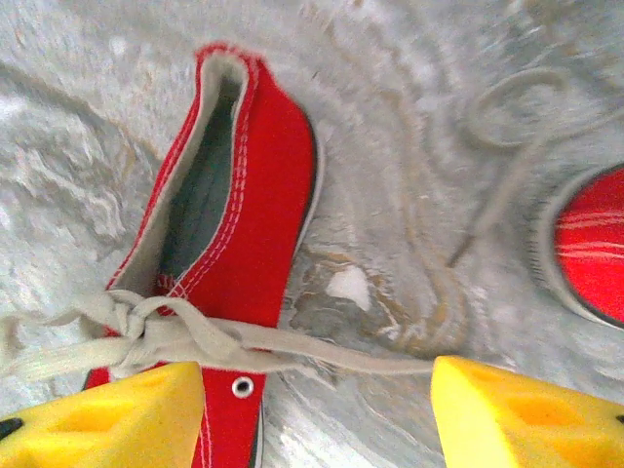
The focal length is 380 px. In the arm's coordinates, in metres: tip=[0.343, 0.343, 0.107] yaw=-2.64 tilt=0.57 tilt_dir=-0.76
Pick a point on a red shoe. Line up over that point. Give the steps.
Red shoe: pixel (577, 253)
Spot straight below the gripper: (352, 327)
Offset right in the image: about 0.080 m
Offset up in the image: about 0.030 m
Image right, in the arm's axes = (cos(yaw), sin(yaw)) = (cos(-2.64), sin(-2.64)) = (-0.877, -0.481)
Image up, in the arm's axes = (-sin(yaw), cos(yaw)) = (0.481, -0.877)
Move = offset right * image right + offset up * image up = 0.080 * (-0.877, -0.481) + 0.030 * (0.481, -0.877) = (-0.056, -0.065) m
New position = tip + move = (0.343, 0.343) + (-0.056, -0.065) = (0.287, 0.278) m
Distance to move = sqrt((-0.056)^2 + (-0.065)^2) = 0.086 m
Lined up to begin with (within 0.02 m)? 0.086 >= 0.02, so no
